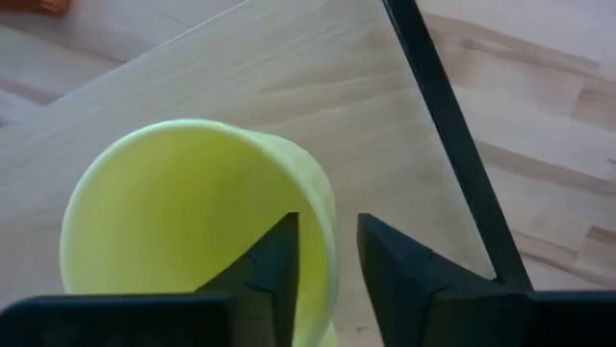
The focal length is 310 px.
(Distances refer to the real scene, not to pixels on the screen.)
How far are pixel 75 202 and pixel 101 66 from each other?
32.8 cm

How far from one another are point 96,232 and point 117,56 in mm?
320

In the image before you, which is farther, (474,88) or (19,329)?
(474,88)

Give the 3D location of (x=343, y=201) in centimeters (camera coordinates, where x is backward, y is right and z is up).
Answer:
(-18.4, 2.1, -1.6)

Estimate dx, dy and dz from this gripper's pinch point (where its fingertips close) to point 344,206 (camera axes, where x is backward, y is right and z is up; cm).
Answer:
(-7.5, 1.1, -0.1)

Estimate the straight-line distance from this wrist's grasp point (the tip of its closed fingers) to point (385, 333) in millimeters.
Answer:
37

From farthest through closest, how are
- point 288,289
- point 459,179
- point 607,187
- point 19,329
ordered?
point 607,187 → point 459,179 → point 288,289 → point 19,329

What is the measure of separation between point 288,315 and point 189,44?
0.559 ft

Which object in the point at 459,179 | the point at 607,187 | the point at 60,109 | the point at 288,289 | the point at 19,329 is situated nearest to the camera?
the point at 19,329

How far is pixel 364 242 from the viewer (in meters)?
0.10

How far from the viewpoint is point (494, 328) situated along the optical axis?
42 mm

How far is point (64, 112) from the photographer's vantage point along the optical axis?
198mm

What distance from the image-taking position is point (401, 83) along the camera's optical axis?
173 millimetres

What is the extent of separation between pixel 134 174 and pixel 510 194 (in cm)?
33.1

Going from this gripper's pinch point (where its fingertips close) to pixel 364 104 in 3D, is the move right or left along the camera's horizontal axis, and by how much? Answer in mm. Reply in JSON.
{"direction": "right", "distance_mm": 22}

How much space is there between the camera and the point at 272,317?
0.06 metres

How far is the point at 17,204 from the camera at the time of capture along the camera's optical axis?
20.5 cm

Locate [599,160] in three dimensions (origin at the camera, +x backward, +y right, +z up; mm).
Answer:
(-295, 279, 13)

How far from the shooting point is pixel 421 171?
0.18 meters

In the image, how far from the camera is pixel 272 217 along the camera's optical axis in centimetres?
14.3

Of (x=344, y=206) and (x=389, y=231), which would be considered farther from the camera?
(x=344, y=206)

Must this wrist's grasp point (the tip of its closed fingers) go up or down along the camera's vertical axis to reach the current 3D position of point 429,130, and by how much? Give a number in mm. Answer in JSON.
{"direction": "up", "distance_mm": 43}

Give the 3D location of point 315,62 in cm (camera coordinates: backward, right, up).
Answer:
(-17.9, 0.5, 6.4)

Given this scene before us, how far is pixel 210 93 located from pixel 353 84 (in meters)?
0.09

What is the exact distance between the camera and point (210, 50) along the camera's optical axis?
186mm

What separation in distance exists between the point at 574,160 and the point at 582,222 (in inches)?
2.39
